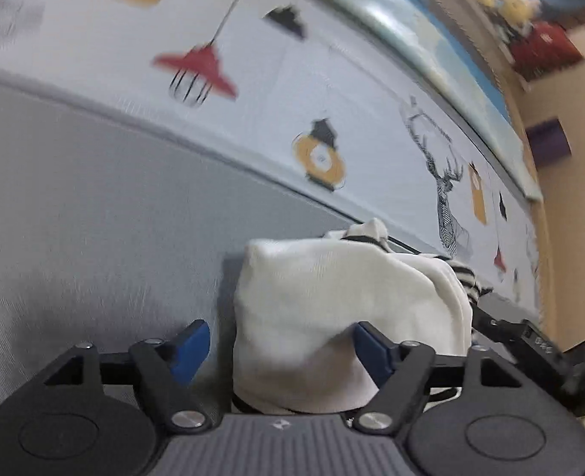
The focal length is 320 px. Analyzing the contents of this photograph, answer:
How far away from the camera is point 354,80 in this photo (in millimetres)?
367

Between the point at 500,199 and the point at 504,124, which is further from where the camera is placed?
the point at 504,124

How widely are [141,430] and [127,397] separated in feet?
0.400

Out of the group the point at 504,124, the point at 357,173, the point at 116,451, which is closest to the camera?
the point at 116,451

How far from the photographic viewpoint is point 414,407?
69mm

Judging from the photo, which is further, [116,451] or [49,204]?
[49,204]

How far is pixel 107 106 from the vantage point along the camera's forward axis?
0.614ft

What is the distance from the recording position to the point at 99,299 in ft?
0.537

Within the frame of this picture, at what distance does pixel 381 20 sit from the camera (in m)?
0.473

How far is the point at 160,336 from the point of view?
18.0cm

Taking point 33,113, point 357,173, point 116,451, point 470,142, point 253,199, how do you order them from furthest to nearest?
point 470,142, point 357,173, point 253,199, point 33,113, point 116,451

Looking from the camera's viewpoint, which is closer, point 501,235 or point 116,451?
point 116,451

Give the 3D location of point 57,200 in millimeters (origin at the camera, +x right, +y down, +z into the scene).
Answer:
(-143, -25, 159)

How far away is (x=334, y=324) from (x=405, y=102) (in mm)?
404

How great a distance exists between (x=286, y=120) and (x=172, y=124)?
106 mm

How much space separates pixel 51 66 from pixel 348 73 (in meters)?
0.329

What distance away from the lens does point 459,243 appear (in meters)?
0.449

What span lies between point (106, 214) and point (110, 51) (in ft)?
0.446

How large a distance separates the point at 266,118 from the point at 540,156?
1.574 meters

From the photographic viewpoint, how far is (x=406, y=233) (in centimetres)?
35.3

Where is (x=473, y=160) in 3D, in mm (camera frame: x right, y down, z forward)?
(378, -165, 586)

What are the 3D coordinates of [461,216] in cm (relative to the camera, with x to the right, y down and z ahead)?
(27.6, -3.8, 47.7)

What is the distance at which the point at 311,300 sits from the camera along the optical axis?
0.165 metres
